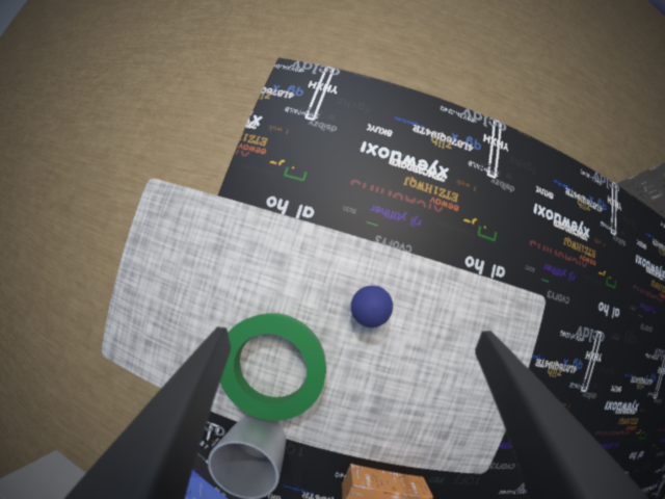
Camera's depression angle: 83°
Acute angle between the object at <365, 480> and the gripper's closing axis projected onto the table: 16°
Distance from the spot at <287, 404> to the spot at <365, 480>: 0.12 m
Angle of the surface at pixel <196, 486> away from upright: 90°
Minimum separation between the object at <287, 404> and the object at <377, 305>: 0.04 m
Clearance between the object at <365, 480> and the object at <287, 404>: 0.09 m
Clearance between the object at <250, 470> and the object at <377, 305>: 0.15 m
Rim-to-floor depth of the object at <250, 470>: 0.08 m
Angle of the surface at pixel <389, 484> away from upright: 0°
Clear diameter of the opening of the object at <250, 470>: 0.06 m
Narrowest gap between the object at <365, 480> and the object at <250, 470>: 0.08 m
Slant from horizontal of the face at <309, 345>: 0°
